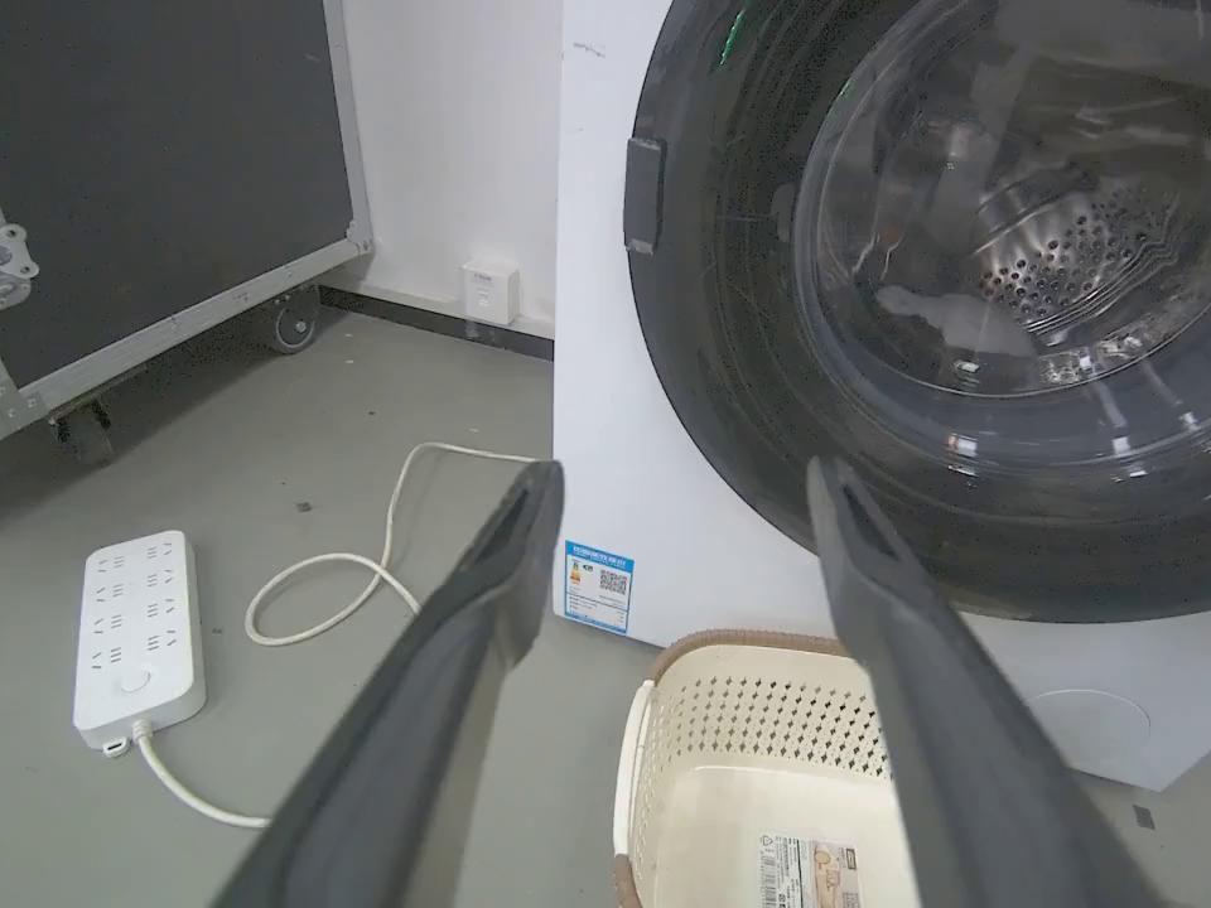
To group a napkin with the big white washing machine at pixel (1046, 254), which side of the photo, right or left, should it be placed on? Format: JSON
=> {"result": "right"}
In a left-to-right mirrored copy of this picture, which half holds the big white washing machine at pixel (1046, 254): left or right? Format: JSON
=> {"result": "left"}
